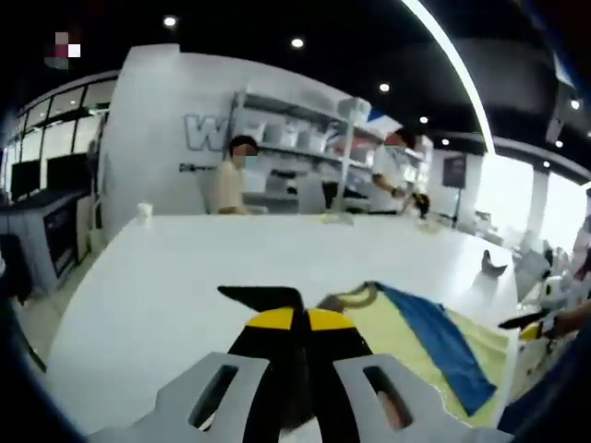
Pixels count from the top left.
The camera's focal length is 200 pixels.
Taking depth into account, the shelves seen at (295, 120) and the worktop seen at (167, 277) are 2909 millimetres apart.
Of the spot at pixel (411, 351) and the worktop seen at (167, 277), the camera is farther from the worktop seen at (167, 277).
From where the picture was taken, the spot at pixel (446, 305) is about 381 millimetres away.
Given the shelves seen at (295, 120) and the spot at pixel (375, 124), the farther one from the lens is the spot at pixel (375, 124).
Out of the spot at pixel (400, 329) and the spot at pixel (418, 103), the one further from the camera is the spot at pixel (418, 103).
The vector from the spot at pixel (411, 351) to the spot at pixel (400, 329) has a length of 63 millimetres.
